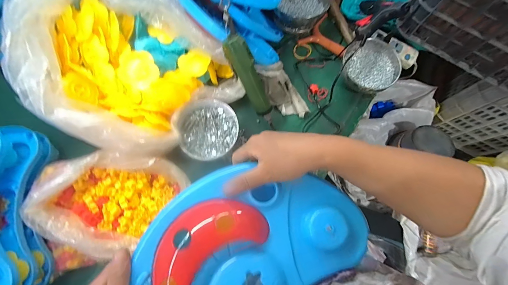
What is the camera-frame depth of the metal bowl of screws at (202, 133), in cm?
59.3
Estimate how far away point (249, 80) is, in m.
0.531
